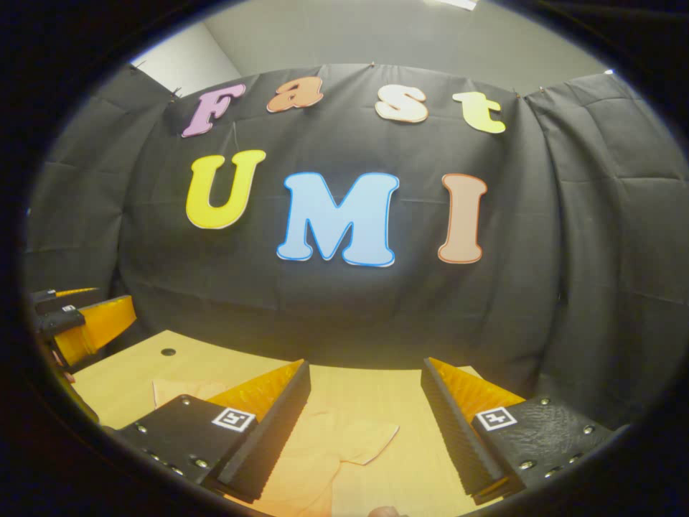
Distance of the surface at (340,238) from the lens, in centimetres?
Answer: about 65.5 centimetres
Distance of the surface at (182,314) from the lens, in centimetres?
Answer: about 67.2 centimetres
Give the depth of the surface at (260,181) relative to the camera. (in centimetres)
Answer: about 68.3 centimetres
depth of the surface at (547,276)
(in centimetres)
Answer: about 52.8 centimetres
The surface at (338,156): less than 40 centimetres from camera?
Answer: nope
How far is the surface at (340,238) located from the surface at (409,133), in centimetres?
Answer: about 46.7 centimetres
